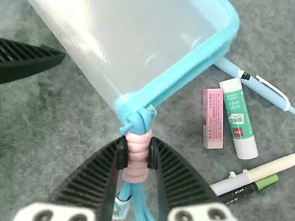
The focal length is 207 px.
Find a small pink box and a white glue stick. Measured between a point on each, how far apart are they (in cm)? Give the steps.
Small pink box: pixel (213, 118), depth: about 20.2 cm
White glue stick: pixel (239, 119), depth: about 20.3 cm
Offset across the image: about 2.6 cm
Depth offset = 20.3 - 20.2 = 0.1 cm
Total distance = sqrt(offset across the image^2 + depth offset^2) = sqrt(2.6^2 + 0.1^2) = 2.6 cm
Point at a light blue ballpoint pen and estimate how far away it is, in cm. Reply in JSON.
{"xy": [256, 83], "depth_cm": 21.3}
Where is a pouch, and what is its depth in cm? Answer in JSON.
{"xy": [138, 41], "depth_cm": 18.2}
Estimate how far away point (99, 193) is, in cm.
8.5
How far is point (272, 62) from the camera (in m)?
0.22
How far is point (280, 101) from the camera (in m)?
0.21
